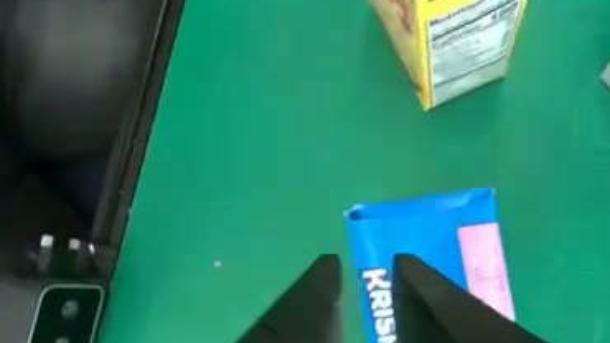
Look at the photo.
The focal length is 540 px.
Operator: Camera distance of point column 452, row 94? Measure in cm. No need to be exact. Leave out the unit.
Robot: 26
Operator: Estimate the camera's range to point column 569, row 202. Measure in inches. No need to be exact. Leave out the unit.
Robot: 10
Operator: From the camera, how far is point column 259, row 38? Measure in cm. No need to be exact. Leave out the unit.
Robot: 30
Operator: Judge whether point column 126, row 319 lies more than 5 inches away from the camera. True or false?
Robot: True.
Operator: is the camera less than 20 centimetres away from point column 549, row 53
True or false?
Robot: False.
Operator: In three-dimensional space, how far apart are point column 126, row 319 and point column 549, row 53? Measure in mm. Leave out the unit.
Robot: 254
